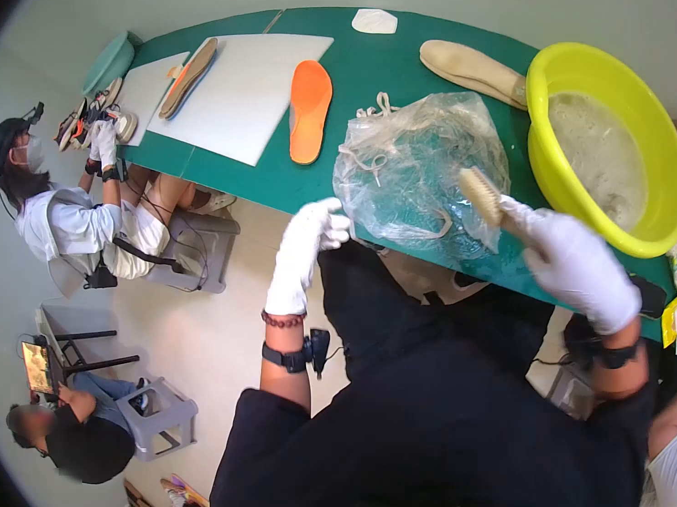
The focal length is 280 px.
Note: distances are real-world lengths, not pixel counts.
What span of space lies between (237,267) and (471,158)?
1216mm

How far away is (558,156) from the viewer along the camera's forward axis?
0.839 feet

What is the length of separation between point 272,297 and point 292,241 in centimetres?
8.0

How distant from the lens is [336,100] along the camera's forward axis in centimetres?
51.2

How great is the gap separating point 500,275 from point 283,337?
359 mm

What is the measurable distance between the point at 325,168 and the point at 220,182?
9.61 inches

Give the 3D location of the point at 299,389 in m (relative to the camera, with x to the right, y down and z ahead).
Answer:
(-0.064, 0.211, 0.398)

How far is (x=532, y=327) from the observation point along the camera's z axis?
19.70 inches

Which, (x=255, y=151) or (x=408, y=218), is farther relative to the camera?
(x=255, y=151)

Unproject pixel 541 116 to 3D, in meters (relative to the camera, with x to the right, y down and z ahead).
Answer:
(0.264, -0.183, 0.264)

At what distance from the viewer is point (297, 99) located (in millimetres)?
515

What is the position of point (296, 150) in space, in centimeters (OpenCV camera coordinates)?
(-8.3, -19.4, 50.1)

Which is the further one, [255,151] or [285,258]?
[255,151]

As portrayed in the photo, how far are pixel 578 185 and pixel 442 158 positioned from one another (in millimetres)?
251

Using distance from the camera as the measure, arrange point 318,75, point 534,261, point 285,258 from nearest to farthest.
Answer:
1. point 534,261
2. point 285,258
3. point 318,75

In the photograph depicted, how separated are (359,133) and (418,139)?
10.9 cm

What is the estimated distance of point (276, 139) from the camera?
0.537 m

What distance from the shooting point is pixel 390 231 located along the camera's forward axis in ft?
1.522

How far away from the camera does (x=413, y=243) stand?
0.454 metres

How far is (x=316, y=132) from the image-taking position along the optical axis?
500 millimetres

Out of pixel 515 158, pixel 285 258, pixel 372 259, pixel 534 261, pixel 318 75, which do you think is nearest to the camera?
pixel 534 261

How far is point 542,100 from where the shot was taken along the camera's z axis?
0.261m
